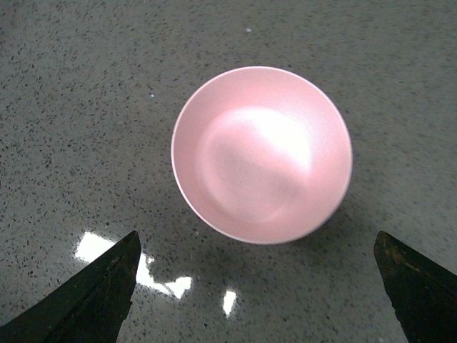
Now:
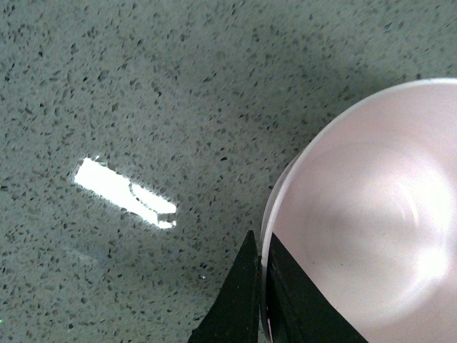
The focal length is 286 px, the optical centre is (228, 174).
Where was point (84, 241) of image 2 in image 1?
[114, 170]
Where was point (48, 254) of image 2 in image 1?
[93, 179]
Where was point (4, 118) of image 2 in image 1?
[70, 109]
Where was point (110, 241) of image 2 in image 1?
[128, 169]
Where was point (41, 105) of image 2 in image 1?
[89, 101]
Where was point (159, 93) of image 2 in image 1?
[151, 89]
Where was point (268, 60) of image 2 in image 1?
[207, 68]
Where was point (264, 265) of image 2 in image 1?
on the gripper
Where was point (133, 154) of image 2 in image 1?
[139, 121]
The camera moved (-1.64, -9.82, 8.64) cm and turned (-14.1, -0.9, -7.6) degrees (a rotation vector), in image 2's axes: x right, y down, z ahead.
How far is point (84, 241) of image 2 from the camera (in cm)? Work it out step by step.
Same point in image 1: (114, 170)
Lens distortion: small
With the camera's turn undone = (114, 170) rotated by (14.1, 0.9, 7.6) degrees = (121, 83)
Shift in y = 83 - 241 = -158 px
Pixels from centre = 83 - 174 = -91 px
Depth = (focal length * move down - pixels from centre * move ahead) / shift = (286 * (-9.82) - (-91) * 8.64) / (-158) = (-2808.52 - (-786.24)) / (-158) = -2022.28 / (-158) = 12.8 cm
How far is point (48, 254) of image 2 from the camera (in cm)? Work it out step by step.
Same point in image 1: (93, 179)
Lens distortion: small
With the camera's turn undone = (93, 179) rotated by (14.1, 0.9, 7.6) degrees = (99, 89)
Shift in y = 89 - 254 = -165 px
Pixels from centre = 89 - 174 = -85 px
Depth = (focal length * move down - pixels from centre * move ahead) / shift = (286 * (-9.82) - (-85) * 8.64) / (-165) = (-2808.52 - (-734.4)) / (-165) = -2074.12 / (-165) = 12.6 cm
